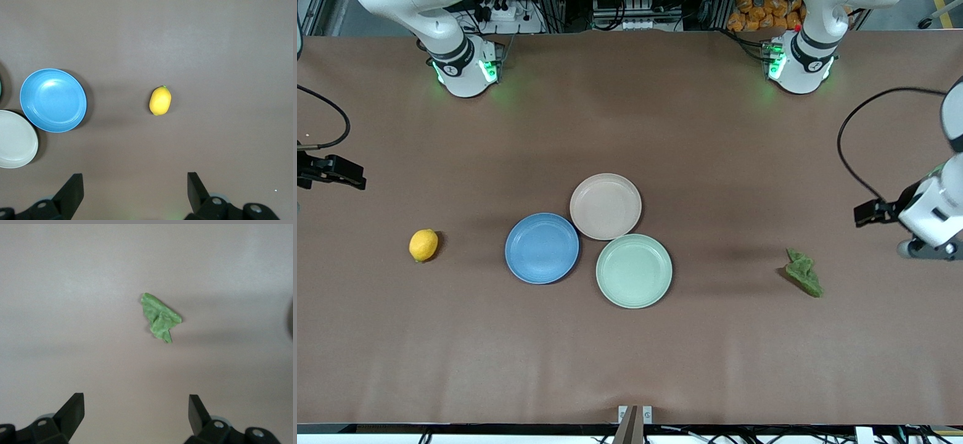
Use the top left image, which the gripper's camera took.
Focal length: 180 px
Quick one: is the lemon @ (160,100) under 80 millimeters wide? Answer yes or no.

yes

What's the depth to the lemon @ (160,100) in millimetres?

501 millimeters

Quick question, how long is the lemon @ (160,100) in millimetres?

92 millimeters

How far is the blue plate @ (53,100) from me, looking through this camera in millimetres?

552 millimeters

